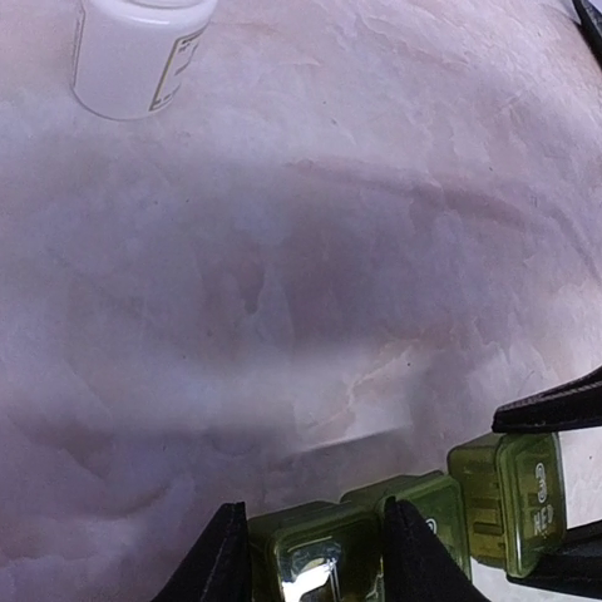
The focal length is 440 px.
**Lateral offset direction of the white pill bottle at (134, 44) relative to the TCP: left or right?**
Going by the photo, left.

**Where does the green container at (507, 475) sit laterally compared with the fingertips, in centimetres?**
Something like 4.9 cm to the right.

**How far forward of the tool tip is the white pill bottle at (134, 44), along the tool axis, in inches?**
The white pill bottle at (134, 44) is 1.6 in ahead.

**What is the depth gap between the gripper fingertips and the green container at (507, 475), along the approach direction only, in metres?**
Something like 0.007 m.

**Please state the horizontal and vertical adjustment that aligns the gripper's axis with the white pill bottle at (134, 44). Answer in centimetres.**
In the end effector's frame, pointing the fingers straight at the white pill bottle at (134, 44) calls for a shift of 4.1 cm to the left and 10.3 cm up.

